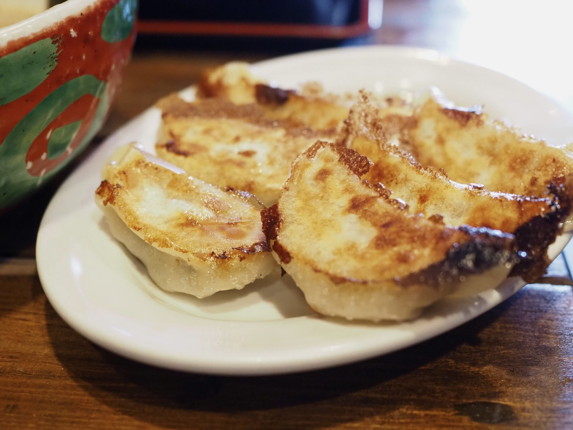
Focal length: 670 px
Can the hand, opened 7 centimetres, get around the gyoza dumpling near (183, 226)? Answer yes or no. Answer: yes
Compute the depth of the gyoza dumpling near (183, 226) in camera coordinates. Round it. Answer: 0.24 metres.
